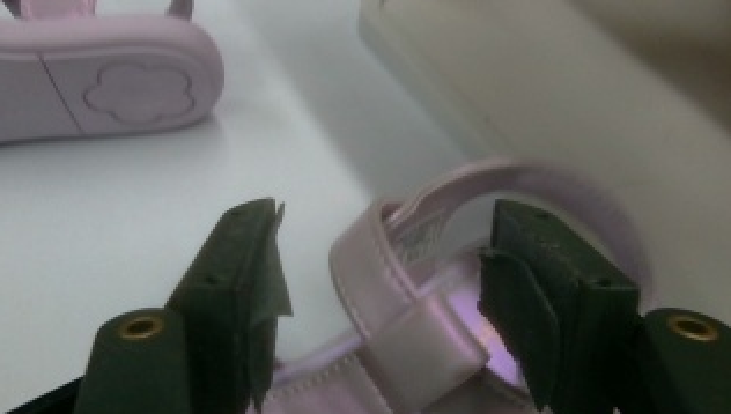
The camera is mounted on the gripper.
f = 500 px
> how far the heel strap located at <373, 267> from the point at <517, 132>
Close to 5.0 inches.
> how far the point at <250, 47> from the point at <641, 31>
Close to 7.4 inches.
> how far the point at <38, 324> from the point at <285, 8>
Close to 7.2 inches.
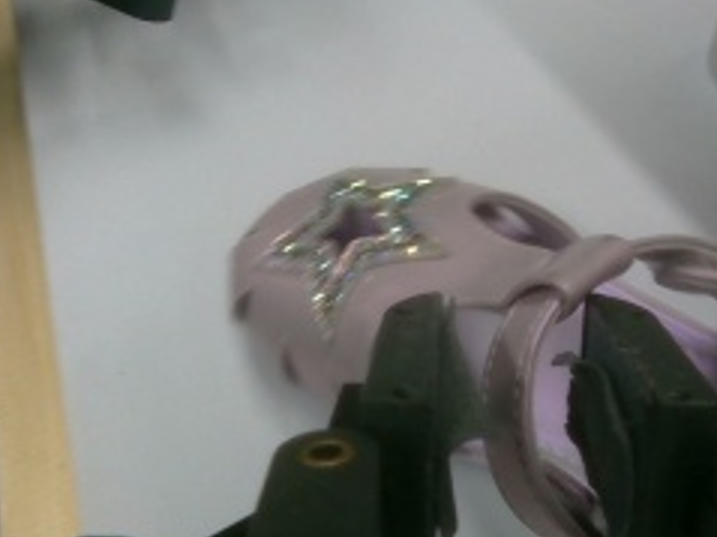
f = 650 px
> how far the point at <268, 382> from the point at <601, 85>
Close to 6.1 inches.
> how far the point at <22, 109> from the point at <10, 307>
Close to 4.6 inches.
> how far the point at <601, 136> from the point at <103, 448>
Close to 7.1 inches.
